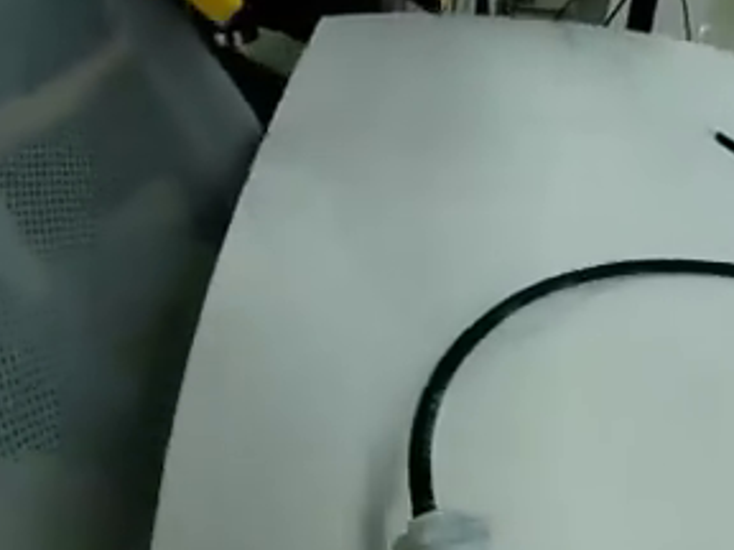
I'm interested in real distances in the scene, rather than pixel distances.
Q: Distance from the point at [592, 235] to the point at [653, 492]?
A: 13.8 centimeters
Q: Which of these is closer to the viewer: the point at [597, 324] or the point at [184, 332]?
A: The point at [597, 324]
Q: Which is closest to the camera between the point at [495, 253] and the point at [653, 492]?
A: The point at [653, 492]
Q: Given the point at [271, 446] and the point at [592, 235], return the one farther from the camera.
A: The point at [592, 235]
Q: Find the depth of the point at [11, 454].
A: 15.7 centimeters
